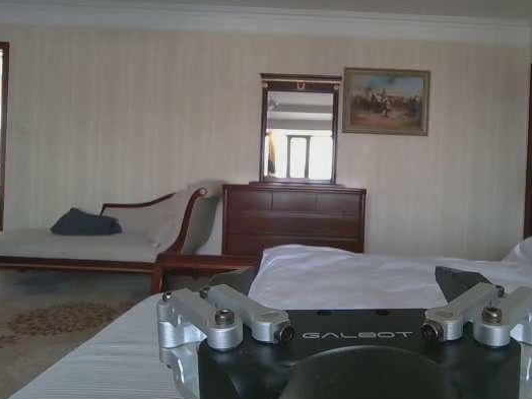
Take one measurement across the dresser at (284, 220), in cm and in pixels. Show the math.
Actual size: about 113.7 cm
Endpoints: (223, 220), (363, 220)
Size in the image = 363 - 223 = 140 px
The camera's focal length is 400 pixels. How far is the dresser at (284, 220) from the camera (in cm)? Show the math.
Distance = focal length * actual size / size in the image = 400 * 113.7 / 140 = 324.9 cm
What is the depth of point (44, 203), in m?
3.684
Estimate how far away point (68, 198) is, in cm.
368.8
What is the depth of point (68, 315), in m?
2.549
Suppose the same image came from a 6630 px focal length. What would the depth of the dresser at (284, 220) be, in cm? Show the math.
Distance = focal length * actual size / size in the image = 6630 * 113.7 / 140 = 5384.5 cm
